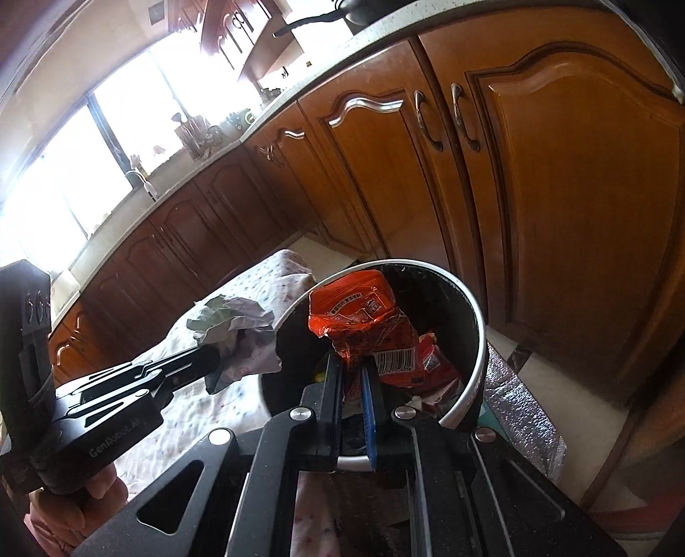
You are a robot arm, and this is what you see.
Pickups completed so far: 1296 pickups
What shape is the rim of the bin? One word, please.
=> Round
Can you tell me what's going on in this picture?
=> In a kitchen with wooden cabinets, black grippers are held near a trash bin with a red wrapper in it, and one of them is holding a crumpled piece of paper.
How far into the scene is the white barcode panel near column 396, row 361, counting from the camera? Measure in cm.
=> around 12.8 cm
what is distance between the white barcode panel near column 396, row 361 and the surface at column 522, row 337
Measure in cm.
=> around 58.0 cm
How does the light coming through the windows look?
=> Very bright and overexposed
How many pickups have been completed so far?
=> So far, 1296 pickups have been completed.
